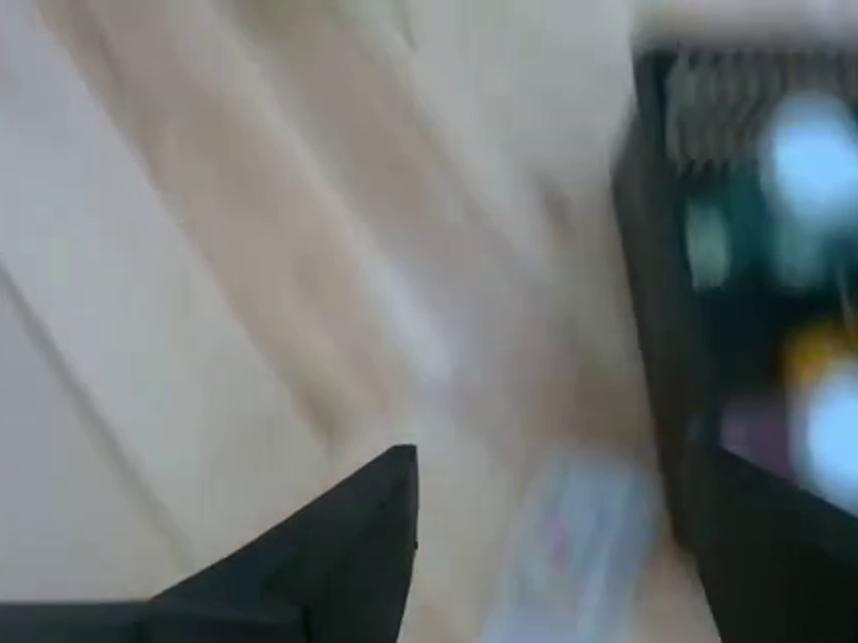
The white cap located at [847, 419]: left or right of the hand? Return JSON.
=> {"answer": "right"}
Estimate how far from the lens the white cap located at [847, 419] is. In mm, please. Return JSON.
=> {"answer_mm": 153}
